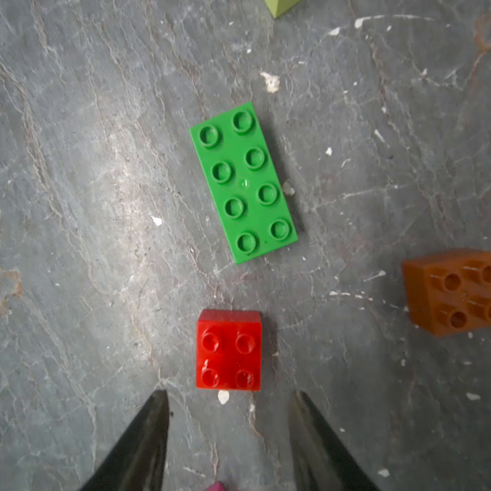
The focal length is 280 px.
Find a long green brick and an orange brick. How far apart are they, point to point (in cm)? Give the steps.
Long green brick: pixel (228, 140), depth: about 12.7 cm
Orange brick: pixel (452, 280), depth: about 12.4 cm
Difference in the image plane: about 11.8 cm
Depth difference = 12.7 - 12.4 = 0.3 cm
Distance = sqrt(difference in the image plane^2 + depth difference^2) = sqrt(11.8^2 + 0.3^2) = 11.8 cm
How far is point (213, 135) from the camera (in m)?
0.127
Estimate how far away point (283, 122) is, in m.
0.144
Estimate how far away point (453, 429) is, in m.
0.150
